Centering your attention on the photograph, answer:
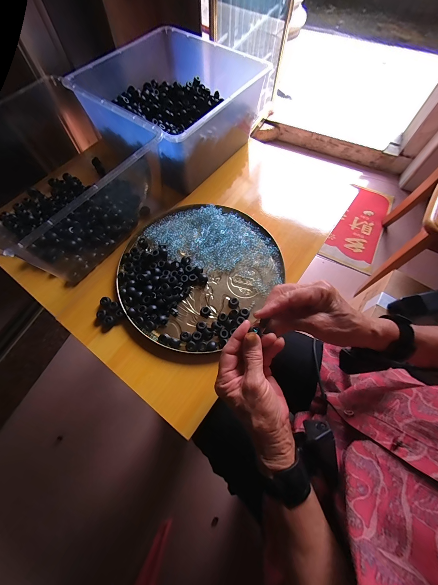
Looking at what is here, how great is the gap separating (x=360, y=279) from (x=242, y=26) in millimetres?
996

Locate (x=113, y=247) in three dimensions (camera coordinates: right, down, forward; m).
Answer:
(-0.202, -0.086, 0.448)

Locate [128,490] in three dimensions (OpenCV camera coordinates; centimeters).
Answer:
(-36.8, 80.6, 95.8)

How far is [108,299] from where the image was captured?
0.41m

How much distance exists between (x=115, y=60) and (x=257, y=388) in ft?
2.28

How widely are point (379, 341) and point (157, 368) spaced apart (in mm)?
310

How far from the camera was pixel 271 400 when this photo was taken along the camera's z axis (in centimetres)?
25.8

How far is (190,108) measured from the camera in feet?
1.88

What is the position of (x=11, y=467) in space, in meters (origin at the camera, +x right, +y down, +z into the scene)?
(-0.728, 0.611, 0.822)

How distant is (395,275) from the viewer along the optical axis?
0.67 m

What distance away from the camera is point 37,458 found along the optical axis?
0.88 meters

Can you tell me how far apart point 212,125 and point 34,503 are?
1246mm

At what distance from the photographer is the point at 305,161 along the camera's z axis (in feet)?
4.52

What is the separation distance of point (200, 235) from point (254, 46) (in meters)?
0.91

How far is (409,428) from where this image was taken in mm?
256

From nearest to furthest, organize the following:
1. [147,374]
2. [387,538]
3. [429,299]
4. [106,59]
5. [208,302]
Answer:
[387,538], [147,374], [208,302], [106,59], [429,299]

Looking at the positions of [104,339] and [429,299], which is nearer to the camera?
[104,339]

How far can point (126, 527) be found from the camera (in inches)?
34.20

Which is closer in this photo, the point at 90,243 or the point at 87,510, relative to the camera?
the point at 90,243

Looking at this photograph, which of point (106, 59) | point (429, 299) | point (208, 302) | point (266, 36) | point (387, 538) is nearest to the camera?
point (387, 538)

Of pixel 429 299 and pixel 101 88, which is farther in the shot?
pixel 429 299

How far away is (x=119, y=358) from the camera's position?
37.4cm

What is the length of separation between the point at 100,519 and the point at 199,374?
93.9 centimetres
